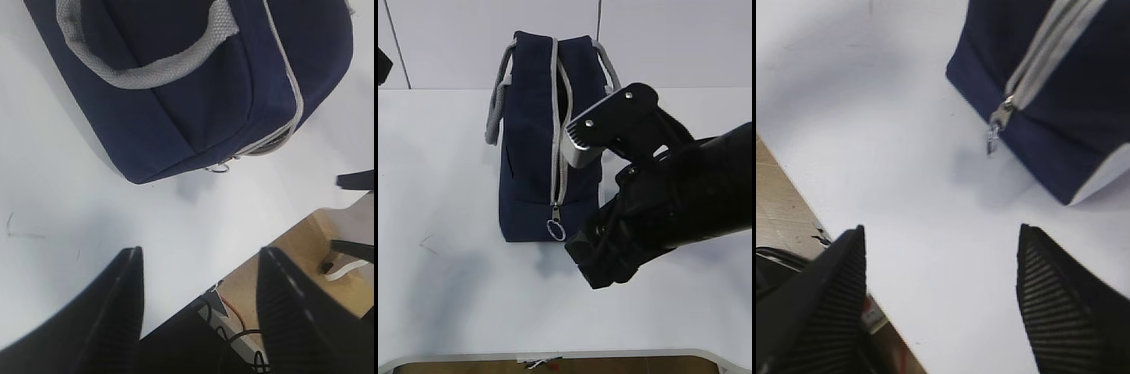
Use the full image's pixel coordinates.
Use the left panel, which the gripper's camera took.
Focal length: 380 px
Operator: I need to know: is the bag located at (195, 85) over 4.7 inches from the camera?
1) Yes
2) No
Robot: 1) Yes
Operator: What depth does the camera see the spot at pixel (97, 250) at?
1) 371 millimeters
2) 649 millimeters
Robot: 1) 371 millimeters
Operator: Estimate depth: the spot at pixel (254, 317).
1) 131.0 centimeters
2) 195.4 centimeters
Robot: 1) 131.0 centimeters
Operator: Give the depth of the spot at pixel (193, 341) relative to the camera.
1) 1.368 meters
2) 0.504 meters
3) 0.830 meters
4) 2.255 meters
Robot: 3) 0.830 meters
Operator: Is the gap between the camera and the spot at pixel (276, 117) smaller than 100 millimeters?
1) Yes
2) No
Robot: 2) No
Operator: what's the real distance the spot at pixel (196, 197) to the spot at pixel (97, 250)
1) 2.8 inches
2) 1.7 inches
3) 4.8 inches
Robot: 3) 4.8 inches
